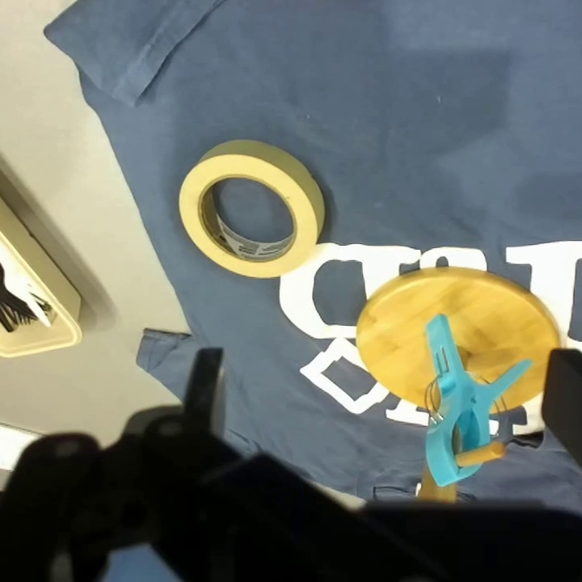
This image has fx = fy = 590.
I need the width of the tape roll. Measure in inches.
4.4 inches
